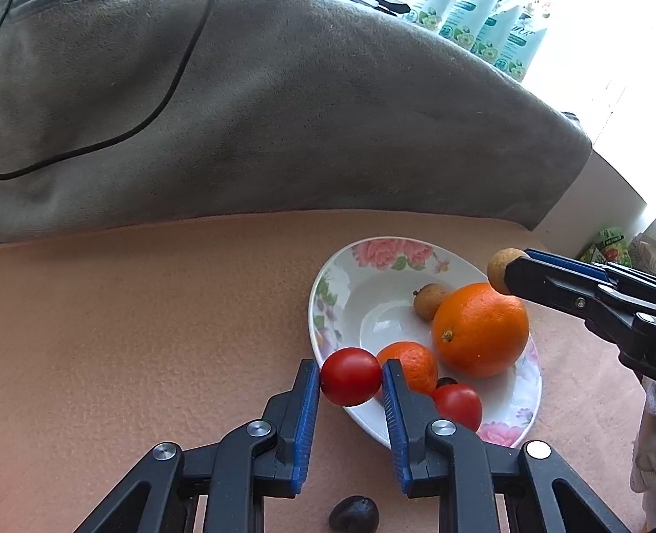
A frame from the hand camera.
Input: Work out how far the point at (251, 129) is from the camera's viewpoint.
Output: 184mm.
Input: How far away from the viewer does the point at (253, 139) sit?
Output: 190mm.
Input: How far away from the viewer does the point at (349, 234) sit?
Output: 271mm.
Input: Length of the straight line joining the point at (364, 138) and the point at (349, 234)?
Output: 84mm.
Input: Which of the point at (157, 91) and the point at (364, 138) is at the greater distance from the camera?
Output: The point at (364, 138).
